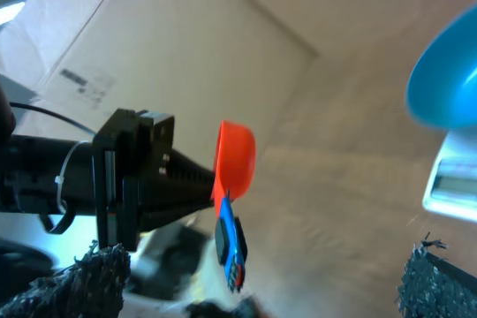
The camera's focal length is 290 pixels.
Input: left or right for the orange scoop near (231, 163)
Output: left
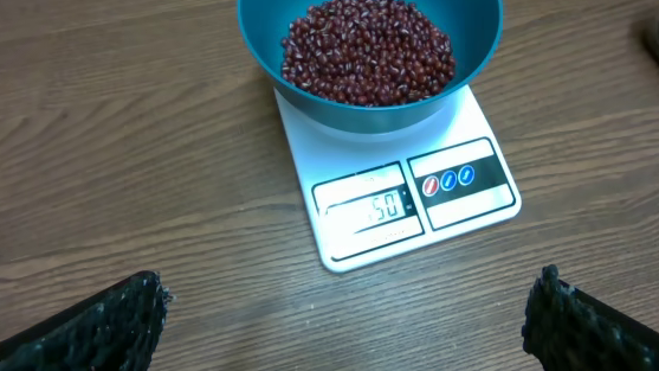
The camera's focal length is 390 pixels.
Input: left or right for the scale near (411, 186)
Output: right
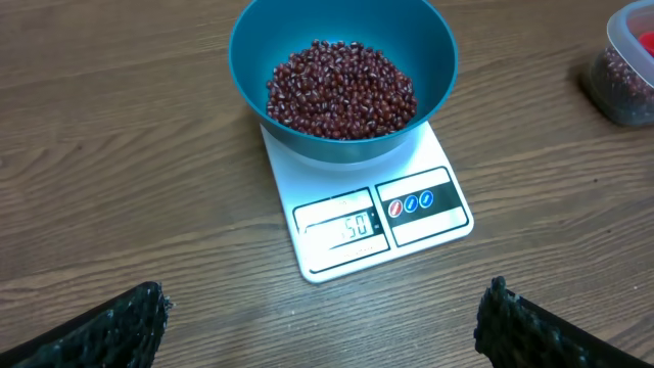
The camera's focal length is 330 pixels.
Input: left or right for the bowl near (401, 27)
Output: right
